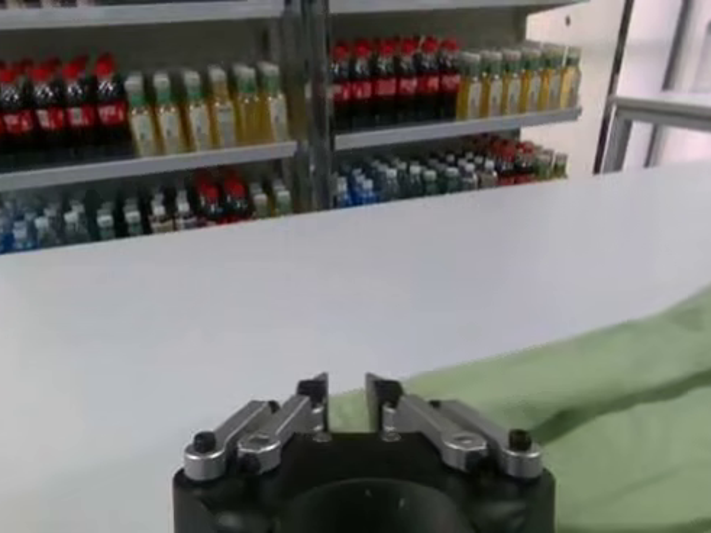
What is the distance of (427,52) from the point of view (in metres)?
1.42

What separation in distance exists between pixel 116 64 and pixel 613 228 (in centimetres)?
141.0

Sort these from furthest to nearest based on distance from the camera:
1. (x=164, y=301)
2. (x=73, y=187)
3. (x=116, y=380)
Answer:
(x=73, y=187), (x=164, y=301), (x=116, y=380)

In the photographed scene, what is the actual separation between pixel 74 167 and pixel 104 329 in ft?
3.23

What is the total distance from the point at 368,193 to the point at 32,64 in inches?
40.38

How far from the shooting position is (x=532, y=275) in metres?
0.44

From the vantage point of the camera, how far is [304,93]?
1.24m

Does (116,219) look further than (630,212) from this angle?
Yes

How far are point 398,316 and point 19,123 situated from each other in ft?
3.87

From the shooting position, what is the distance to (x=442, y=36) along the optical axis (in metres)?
1.71

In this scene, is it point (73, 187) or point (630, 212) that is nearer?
point (630, 212)

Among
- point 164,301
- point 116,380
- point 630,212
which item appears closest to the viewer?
point 116,380

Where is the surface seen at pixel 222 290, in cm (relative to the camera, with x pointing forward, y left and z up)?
(41.5, 11.8, -2.1)

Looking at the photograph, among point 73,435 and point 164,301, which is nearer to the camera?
point 73,435

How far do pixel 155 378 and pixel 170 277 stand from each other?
15.1 cm

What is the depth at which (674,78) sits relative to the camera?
2.44 metres

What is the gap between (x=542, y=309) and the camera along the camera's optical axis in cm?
38.7

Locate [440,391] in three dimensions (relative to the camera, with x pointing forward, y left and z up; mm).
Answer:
(297, -52, -77)

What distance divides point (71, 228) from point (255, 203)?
49.9 cm

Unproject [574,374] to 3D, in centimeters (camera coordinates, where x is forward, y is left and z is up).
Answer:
(31.4, -13.9, -6.9)

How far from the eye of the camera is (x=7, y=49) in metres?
1.27

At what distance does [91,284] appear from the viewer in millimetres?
423

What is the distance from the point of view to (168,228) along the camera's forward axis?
4.271ft
